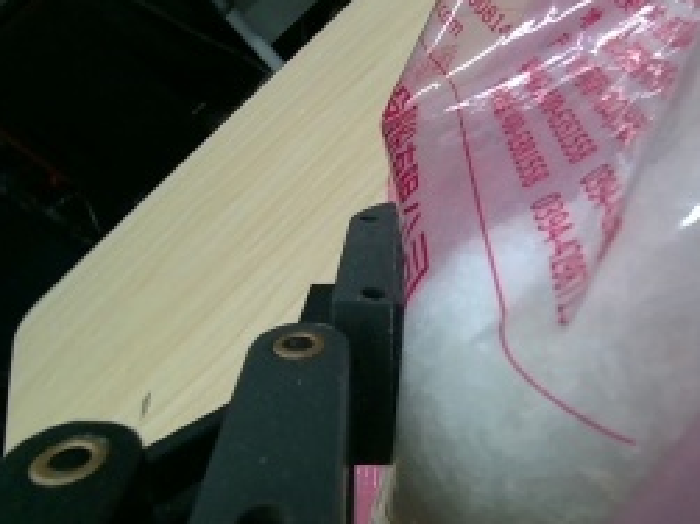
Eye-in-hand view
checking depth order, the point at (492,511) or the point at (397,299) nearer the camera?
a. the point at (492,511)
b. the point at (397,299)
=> a. the point at (492,511)
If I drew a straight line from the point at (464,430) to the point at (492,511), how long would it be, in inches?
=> 0.4 inches
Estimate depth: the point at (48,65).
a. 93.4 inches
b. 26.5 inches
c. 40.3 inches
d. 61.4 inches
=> d. 61.4 inches
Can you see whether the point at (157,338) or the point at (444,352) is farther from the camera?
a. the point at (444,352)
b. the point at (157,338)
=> b. the point at (157,338)
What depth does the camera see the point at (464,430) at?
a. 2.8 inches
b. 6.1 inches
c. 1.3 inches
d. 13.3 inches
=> a. 2.8 inches
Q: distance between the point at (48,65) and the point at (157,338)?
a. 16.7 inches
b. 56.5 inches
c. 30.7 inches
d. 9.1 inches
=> b. 56.5 inches
